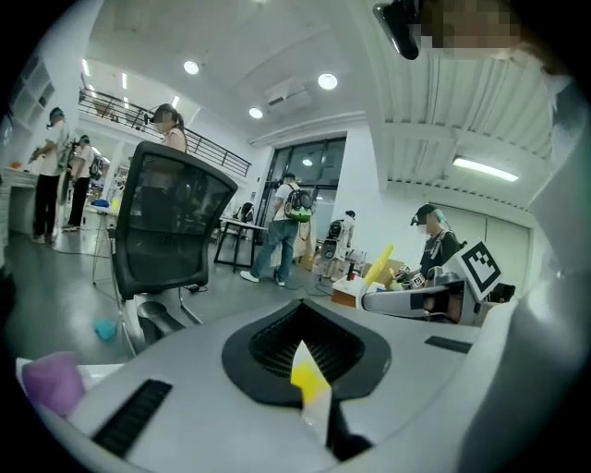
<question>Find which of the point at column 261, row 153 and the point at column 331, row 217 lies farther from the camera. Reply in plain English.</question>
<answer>Out of the point at column 261, row 153 and the point at column 331, row 217, the one further from the camera is the point at column 261, row 153.</answer>
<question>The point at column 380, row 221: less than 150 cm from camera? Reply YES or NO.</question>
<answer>NO</answer>
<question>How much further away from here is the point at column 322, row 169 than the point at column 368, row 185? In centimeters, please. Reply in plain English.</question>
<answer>The point at column 322, row 169 sits deeper in the scene than the point at column 368, row 185, by 113 cm.</answer>
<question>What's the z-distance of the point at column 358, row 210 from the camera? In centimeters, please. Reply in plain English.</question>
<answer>The range from the camera to the point at column 358, row 210 is 355 cm.</answer>
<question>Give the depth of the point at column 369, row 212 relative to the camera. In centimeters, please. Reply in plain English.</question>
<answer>The point at column 369, row 212 is at a depth of 340 cm.</answer>
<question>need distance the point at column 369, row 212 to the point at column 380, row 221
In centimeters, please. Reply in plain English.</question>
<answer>A straight line from the point at column 369, row 212 to the point at column 380, row 221 would be 36 cm long.</answer>
